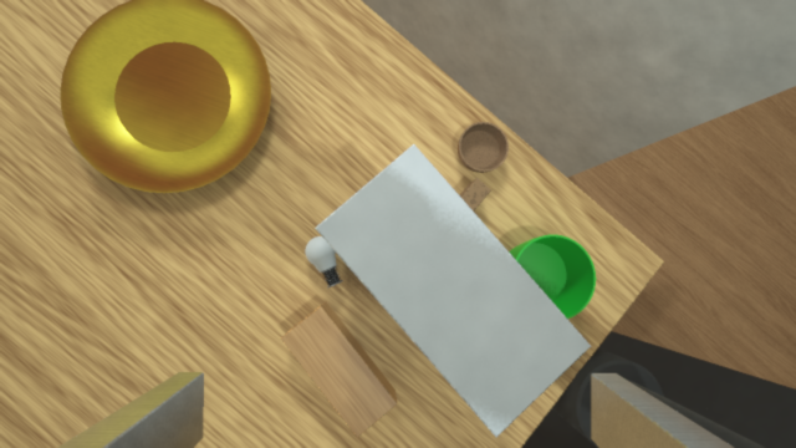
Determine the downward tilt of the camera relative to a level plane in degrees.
~84 degrees
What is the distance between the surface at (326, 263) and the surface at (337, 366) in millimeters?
~93 mm
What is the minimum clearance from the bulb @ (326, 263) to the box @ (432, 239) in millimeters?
~8 mm
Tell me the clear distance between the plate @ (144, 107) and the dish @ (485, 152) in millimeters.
~189 mm
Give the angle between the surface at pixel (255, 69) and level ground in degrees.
~13 degrees
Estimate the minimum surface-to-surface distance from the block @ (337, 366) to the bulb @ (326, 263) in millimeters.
~14 mm
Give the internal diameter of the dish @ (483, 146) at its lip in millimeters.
~47 mm
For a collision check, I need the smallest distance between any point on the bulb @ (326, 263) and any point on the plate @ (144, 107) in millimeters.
~101 mm
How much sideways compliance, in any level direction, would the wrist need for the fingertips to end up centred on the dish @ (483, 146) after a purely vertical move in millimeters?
~181 mm
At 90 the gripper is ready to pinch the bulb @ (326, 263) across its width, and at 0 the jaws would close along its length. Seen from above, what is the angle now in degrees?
~66 degrees
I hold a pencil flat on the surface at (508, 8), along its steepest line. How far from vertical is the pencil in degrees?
~0 degrees
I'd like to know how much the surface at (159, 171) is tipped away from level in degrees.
~14 degrees
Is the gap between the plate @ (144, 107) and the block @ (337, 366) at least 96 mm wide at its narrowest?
yep
